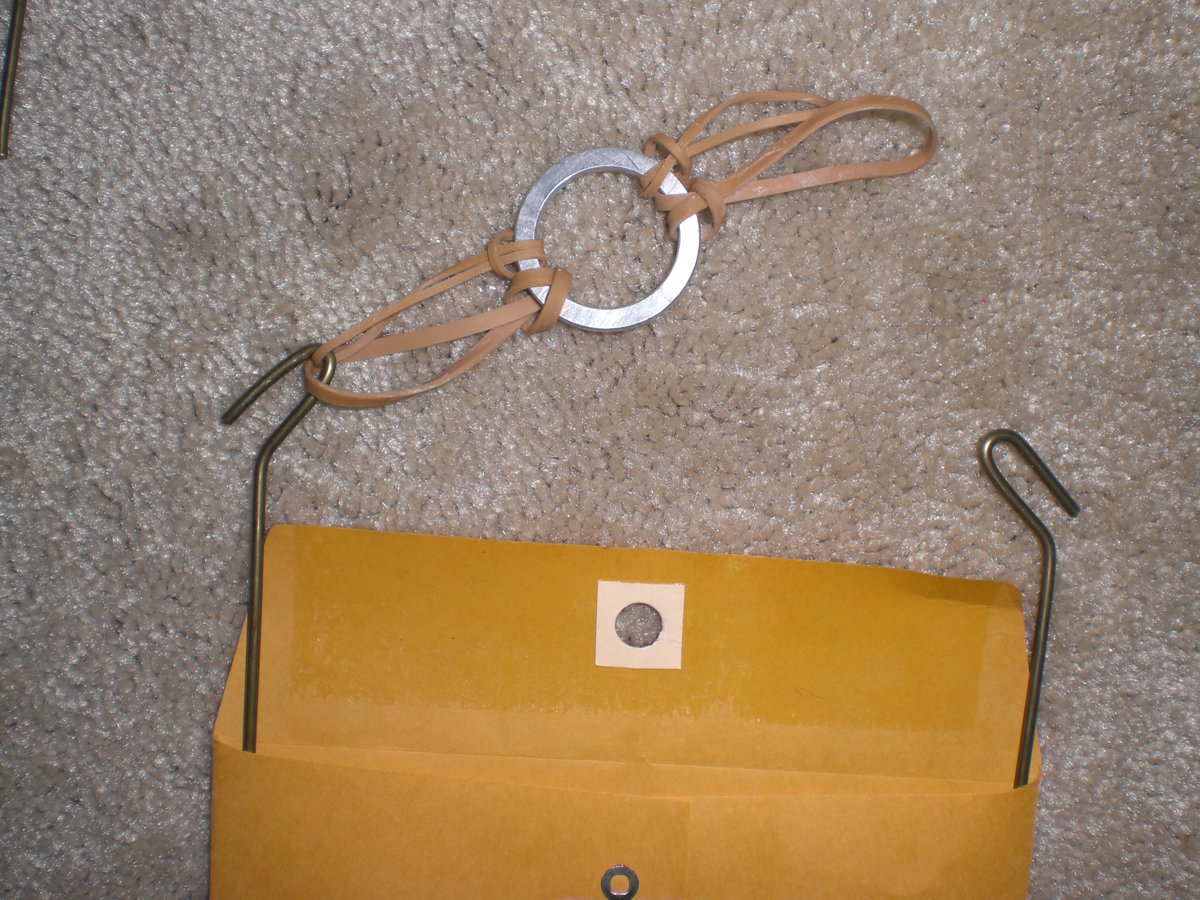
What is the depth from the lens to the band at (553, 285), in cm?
25.6
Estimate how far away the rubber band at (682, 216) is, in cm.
25.6
